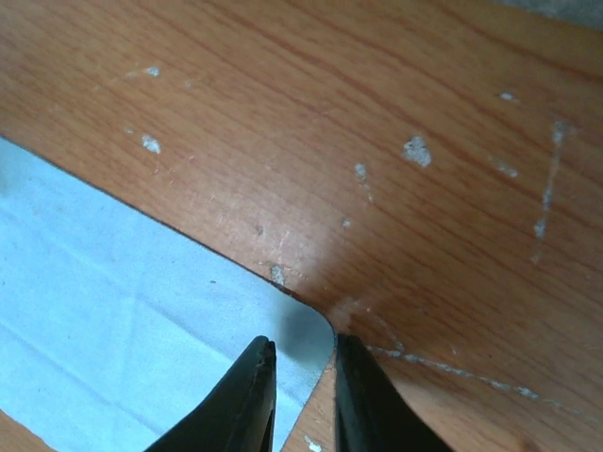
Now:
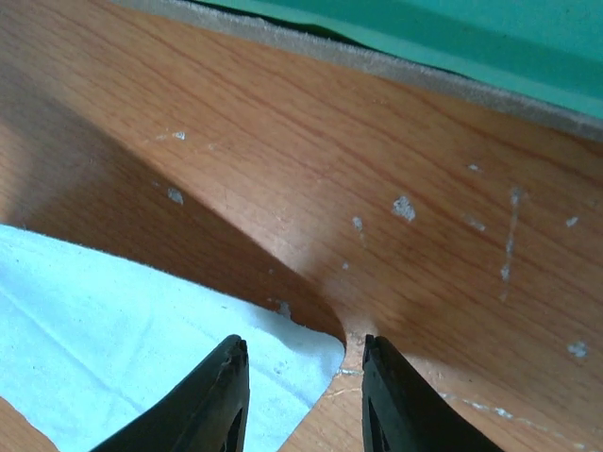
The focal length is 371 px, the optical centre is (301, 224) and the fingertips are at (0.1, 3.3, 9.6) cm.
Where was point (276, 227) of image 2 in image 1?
[266, 179]
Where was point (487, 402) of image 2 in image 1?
[509, 380]
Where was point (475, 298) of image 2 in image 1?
[501, 260]
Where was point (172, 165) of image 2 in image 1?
[145, 108]
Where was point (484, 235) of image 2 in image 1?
[516, 183]
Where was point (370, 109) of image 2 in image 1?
[377, 26]
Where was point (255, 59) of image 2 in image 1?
out of view
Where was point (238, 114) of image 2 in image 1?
[218, 41]
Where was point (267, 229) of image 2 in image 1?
[255, 181]
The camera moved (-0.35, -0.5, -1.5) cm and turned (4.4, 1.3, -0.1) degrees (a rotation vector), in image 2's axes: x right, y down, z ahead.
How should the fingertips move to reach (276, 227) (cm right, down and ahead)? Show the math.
In image 1: (266, 179)
Lens distortion: small
Without the rotation = (266, 179) rotated by (-4.4, -1.3, 0.1) degrees = (258, 208)
Shift in y = 208 − 227 = -19 px
Pixels from centre = 208 − 224 = -16 px
Depth = (focal length × move down − pixels from centre × move ahead) / shift = (371 × (-0.5) − (-16) × (-1.5)) / (-19) = (-185.5 − 24) / (-19) = -209.5 / (-19) = 11.0 cm
Right of the camera = (x − centre x) × depth / focal length = (276 − 301) × 11.0 / 371 = -0.7 cm
Down from the camera = (y − centre y) × depth / focal length = (227 − 224) × 11.0 / 371 = 0.1 cm
Offset = (right, down, depth) − fingertips = (-0.7, 0.1, 11.0) − (0.1, 3.3, 9.6) = (-0.8, -3.2, 1.4) cm
If I closed now, would that point be between the fingertips? no
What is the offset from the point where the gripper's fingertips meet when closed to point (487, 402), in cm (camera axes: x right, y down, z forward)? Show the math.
In image 1: (509, 380)
Lens distortion: small
Without the rotation = (509, 380) rotated by (-4.4, -1.3, 0.1) degrees = (505, 413)
Shift in x = 505 − 487 = 18 px
Pixels from centre = 505 − 301 = 204 px
Depth = (focal length × move right − pixels from centre × move ahead) / shift = (371 × (-0.35) − 204 × (-1.5)) / 18 = (-129.85 − (-306)) / 18 = 176.15 / 18 = 9.8 cm
Right of the camera = (x − centre x) × depth / focal length = (487 − 301) × 9.8 / 371 = 4.9 cm
Down from the camera = (y − centre y) × depth / focal length = (402 − 224) × 9.8 / 371 = 4.7 cm
Offset = (right, down, depth) − fingertips = (4.9, 4.7, 9.8) − (0.1, 3.3, 9.6) = (4.8, 1.4, 0.2) cm
If I closed now, would that point be between the fingertips? maybe
